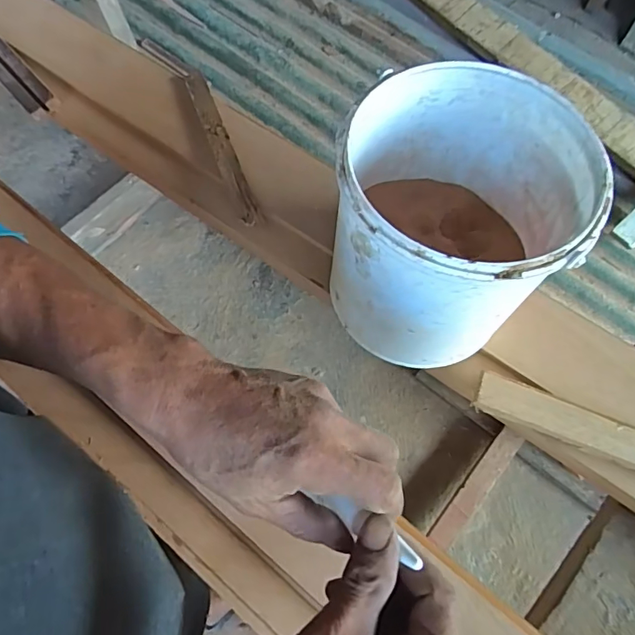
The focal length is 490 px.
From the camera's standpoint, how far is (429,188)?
0.476 m

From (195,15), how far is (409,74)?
1546 mm

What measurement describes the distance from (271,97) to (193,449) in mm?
1448

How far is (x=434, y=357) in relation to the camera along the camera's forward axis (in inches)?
17.49

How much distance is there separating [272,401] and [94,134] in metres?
0.496

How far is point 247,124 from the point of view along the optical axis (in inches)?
22.86

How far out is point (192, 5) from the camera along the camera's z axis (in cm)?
160.8

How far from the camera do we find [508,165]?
0.425m

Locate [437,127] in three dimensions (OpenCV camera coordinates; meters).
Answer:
(0.102, -0.162, 0.416)

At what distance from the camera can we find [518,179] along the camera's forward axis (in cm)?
42.4

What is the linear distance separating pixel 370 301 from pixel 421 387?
103.7cm

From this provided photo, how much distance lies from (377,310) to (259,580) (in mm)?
238

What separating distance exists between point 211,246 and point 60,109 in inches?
37.49

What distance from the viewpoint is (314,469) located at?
24.7 cm

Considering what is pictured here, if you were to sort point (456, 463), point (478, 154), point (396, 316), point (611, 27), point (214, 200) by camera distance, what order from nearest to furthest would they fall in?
1. point (396, 316)
2. point (478, 154)
3. point (214, 200)
4. point (456, 463)
5. point (611, 27)

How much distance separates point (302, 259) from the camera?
51.8 cm

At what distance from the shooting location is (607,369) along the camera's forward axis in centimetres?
47.6

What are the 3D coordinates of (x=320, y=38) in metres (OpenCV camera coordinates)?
(0.009, -0.895, 1.567)

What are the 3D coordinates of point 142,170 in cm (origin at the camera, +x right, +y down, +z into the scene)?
(-20.9, -17.6, 58.2)

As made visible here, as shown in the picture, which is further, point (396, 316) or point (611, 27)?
point (611, 27)

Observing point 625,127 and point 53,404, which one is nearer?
point 53,404

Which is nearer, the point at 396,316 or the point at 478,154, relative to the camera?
the point at 396,316

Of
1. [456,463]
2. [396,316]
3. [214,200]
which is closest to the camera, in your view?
[396,316]
